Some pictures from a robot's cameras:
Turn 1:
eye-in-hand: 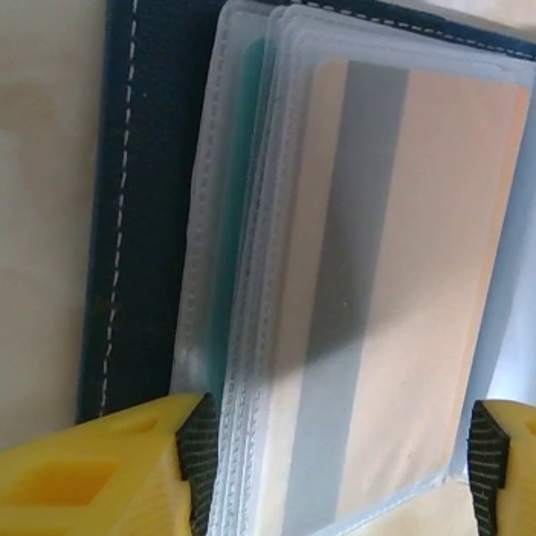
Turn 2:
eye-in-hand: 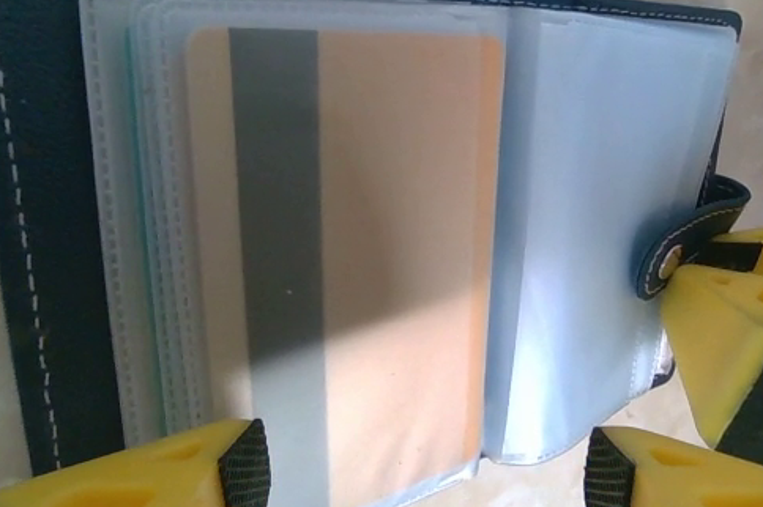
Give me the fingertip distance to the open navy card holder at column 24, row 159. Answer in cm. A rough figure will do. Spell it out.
seven centimetres

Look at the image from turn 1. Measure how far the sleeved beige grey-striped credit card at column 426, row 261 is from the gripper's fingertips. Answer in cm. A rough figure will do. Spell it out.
three centimetres

